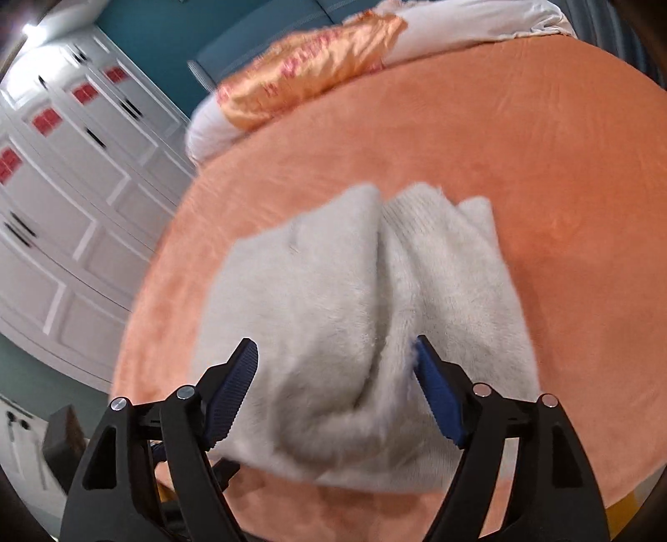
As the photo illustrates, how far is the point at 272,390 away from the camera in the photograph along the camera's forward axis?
149 mm

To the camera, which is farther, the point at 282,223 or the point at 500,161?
the point at 282,223

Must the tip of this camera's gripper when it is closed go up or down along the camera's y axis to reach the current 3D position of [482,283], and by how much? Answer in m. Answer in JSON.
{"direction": "up", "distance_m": 0.028}

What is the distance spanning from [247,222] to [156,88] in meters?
2.13

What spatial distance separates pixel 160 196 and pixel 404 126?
64.17 inches

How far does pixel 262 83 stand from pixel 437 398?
0.98 m

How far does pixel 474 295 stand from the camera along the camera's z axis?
151 mm

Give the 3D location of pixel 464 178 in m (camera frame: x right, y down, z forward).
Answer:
(0.141, -0.101, 0.240)

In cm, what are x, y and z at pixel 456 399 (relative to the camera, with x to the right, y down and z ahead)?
(3.9, 4.1, 6.8)

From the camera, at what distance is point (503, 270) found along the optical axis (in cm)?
15.1

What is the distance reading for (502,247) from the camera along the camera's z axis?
18.1cm

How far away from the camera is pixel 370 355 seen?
142 millimetres

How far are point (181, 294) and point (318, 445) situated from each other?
1.406 ft

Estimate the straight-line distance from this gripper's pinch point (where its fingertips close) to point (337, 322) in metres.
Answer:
0.03

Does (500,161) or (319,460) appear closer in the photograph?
(319,460)

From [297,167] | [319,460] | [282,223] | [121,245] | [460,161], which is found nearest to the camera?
[319,460]

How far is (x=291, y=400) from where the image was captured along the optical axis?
14.2 centimetres

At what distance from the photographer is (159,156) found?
4.497 ft

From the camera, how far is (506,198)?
201mm

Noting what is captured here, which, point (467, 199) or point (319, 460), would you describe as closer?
point (319, 460)

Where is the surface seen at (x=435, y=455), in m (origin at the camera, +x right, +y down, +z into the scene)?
(0.059, 0.107, 0.112)

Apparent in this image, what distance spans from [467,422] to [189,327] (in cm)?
41.4

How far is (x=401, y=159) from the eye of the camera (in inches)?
12.23

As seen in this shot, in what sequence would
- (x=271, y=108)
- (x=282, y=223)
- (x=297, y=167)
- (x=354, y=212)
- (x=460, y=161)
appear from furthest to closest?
1. (x=271, y=108)
2. (x=297, y=167)
3. (x=282, y=223)
4. (x=460, y=161)
5. (x=354, y=212)

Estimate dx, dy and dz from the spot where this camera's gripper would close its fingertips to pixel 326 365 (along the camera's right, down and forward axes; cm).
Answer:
(-0.6, 1.9, 1.6)

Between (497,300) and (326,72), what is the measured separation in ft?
2.73

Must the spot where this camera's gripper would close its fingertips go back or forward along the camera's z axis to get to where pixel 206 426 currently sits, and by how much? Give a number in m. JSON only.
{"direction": "back", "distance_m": 0.069}
